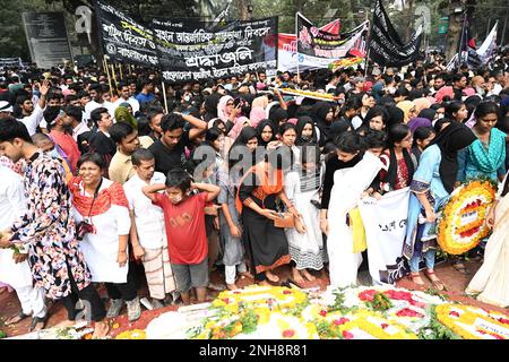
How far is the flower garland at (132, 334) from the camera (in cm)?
227.7
